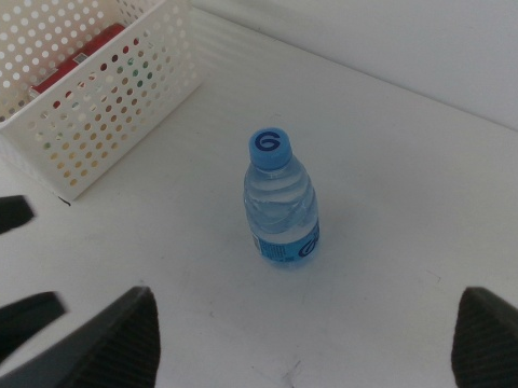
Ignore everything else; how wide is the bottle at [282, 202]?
roughly 5.8 centimetres
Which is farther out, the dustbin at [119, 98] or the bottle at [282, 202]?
the dustbin
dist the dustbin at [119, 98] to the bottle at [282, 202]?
roughly 25.2 centimetres
